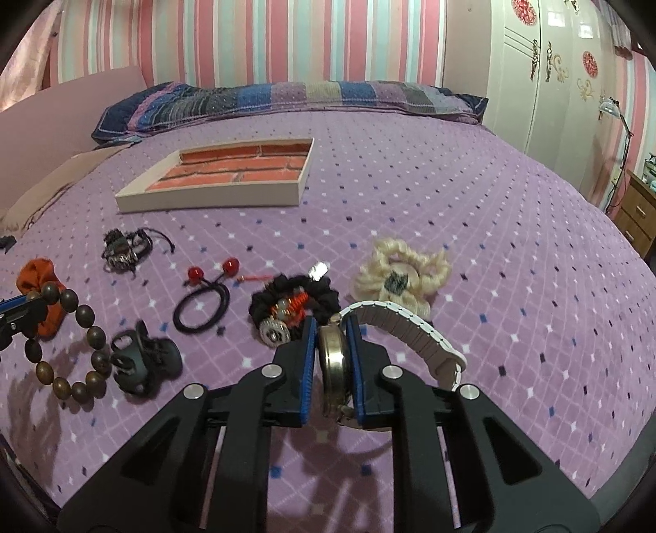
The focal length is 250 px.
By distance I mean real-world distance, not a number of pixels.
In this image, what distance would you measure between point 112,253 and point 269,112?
0.998 meters

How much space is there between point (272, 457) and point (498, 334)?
18.9 cm

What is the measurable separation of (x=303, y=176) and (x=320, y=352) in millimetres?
289

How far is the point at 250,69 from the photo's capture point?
4.315 ft

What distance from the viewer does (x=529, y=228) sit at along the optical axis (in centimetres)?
29.6

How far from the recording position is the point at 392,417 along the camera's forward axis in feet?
0.200

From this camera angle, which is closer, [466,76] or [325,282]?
[325,282]

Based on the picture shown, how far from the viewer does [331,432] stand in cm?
12.7

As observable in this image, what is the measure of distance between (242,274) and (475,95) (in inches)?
61.93

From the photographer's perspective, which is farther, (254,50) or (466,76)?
(254,50)

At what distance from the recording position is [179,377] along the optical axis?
14.2 cm

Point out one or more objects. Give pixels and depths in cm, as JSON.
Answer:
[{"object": "watch", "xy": [334, 361], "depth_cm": 8.9}]

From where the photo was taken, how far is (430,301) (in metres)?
0.196

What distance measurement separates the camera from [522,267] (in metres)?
0.228

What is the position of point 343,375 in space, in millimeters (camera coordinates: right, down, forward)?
(6, 43, 88)

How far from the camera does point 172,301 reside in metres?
0.193

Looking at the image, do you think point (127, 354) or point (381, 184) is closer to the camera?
point (127, 354)

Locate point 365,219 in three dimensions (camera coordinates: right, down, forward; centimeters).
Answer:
(4.5, -4.9, 29.4)
